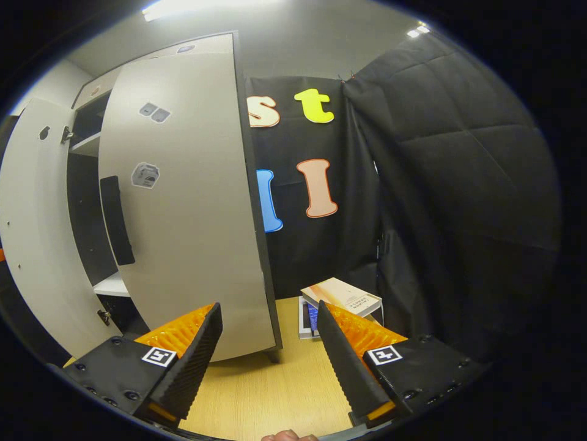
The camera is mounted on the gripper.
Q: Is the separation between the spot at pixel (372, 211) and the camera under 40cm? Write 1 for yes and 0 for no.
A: 0
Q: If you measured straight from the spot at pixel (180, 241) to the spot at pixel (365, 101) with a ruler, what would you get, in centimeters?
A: It's about 106.8cm.
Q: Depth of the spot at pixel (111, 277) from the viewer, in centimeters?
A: Roughly 37.3cm from the viewpoint.
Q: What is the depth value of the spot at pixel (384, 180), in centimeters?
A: Estimated at 86.6cm.
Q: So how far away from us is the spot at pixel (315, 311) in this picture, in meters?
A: I'd estimate 0.621m.
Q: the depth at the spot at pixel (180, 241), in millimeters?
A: Around 255mm.
